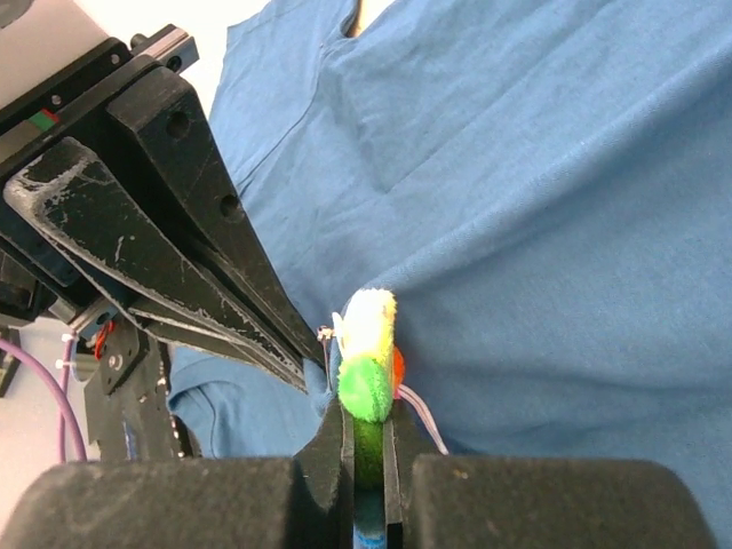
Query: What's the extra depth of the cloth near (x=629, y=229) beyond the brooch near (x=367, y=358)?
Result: Roughly 6.4 centimeters.
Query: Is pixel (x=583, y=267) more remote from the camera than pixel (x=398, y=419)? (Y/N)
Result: Y
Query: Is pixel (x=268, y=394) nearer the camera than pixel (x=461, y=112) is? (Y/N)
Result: N
